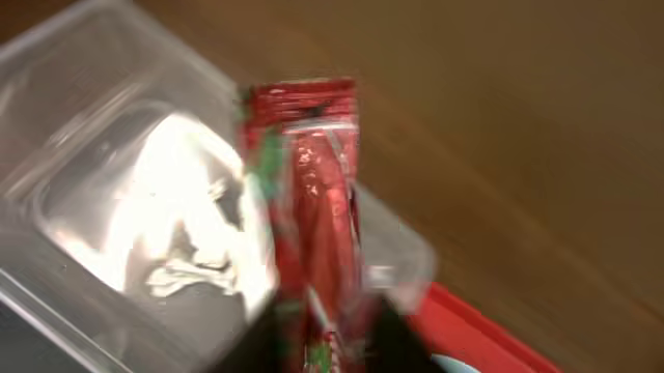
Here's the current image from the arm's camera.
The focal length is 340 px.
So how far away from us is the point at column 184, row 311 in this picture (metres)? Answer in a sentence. I'd estimate 0.297 m.
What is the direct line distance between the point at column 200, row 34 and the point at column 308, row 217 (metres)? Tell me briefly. 0.375 m
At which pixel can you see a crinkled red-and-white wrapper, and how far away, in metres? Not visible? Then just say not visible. column 312, row 197, 0.093 m
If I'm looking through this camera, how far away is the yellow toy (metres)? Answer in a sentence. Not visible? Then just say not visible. not visible
